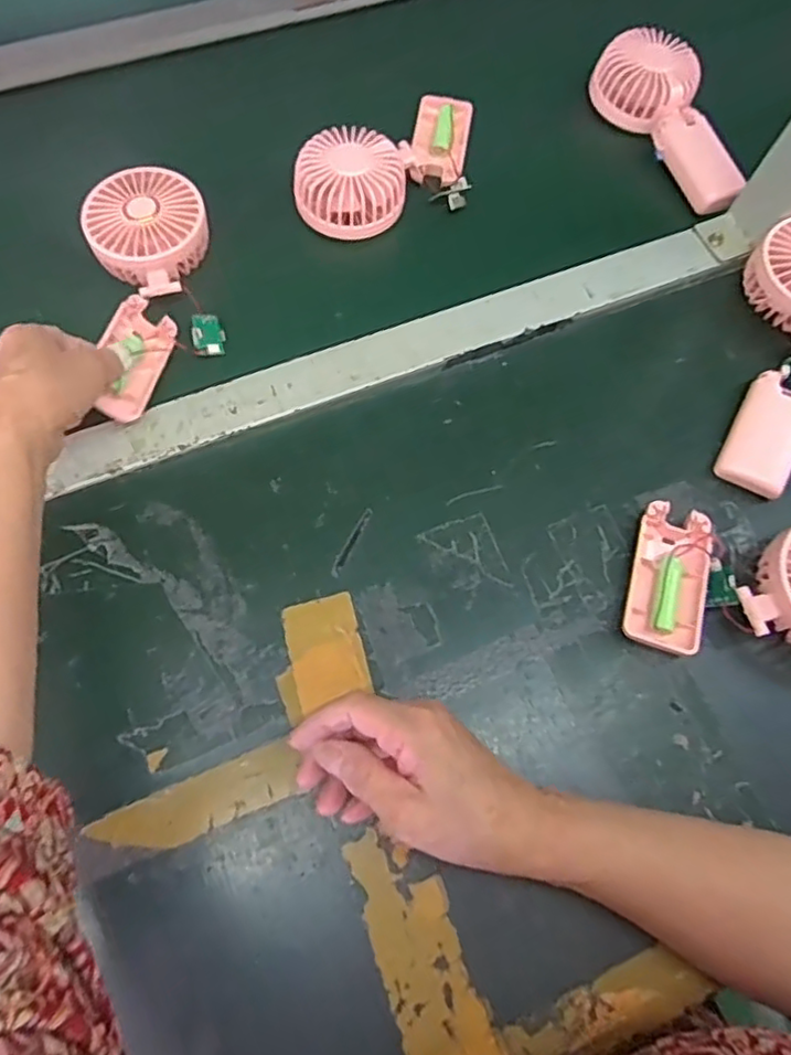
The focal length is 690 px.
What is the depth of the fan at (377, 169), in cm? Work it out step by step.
Edges: (293, 197), (469, 140)
Real size: about 14.9 cm
Size in pixels = sqrt((469 - 293)^2 + (197 - 140)^2) = 185 px
Distance = focal length * real size / size in pixels = 690 * 14.9 / 185 = 55.6 cm
